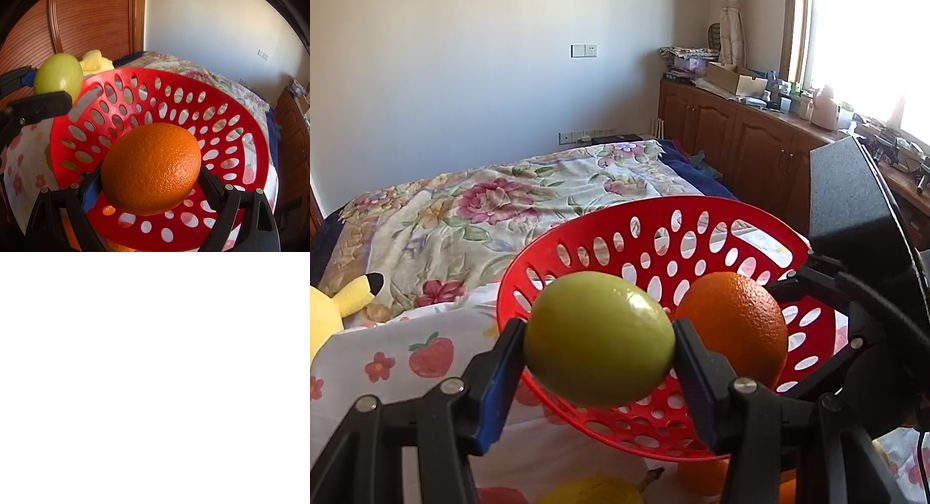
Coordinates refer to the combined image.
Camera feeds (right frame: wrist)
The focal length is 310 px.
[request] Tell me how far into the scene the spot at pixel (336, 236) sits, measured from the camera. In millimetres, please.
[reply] 713
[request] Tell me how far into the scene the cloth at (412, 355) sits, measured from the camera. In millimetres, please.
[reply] 238
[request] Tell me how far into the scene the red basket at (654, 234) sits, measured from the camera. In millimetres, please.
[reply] 310
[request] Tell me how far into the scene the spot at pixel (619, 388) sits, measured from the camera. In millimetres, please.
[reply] 92
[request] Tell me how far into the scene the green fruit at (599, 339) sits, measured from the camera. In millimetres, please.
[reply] 90
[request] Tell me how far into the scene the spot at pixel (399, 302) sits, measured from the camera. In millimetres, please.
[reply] 606
